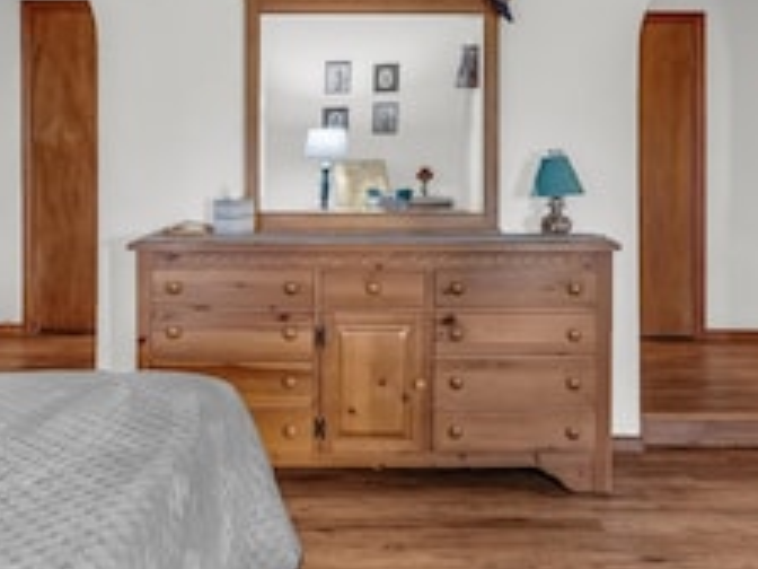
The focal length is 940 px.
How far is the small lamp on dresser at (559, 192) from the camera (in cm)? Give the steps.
Edge pixels: (550, 150), (568, 234)
Actual size: about 32.5 cm
Size in pixels = sqrt((568 - 550)^2 + (234 - 150)^2) = 86 px
Depth = focal length * actual size / size in pixels = 940 * 32.5 / 86 = 355.2 cm
